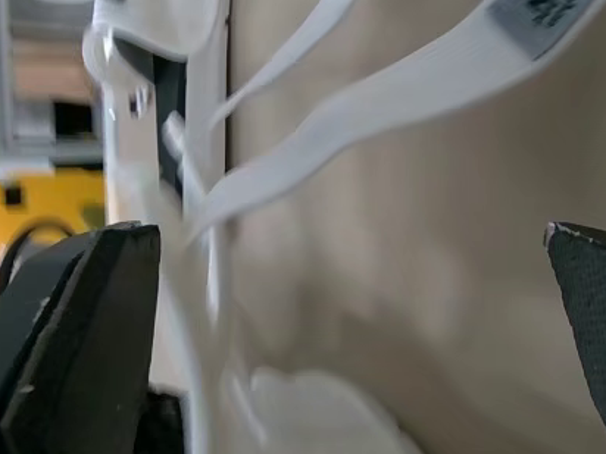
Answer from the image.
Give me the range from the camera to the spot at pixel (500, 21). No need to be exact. approximately 0.11 m
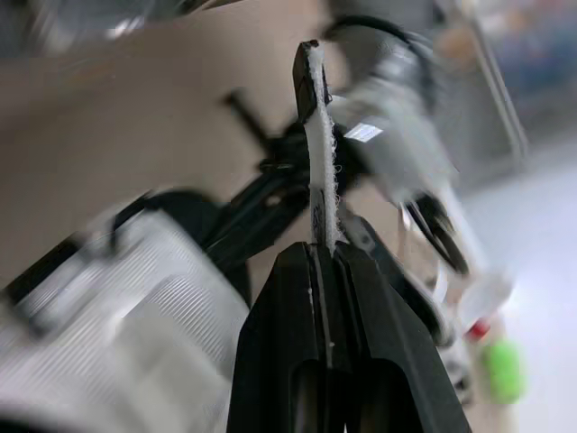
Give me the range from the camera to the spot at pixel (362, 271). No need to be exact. approximately 0.07 m
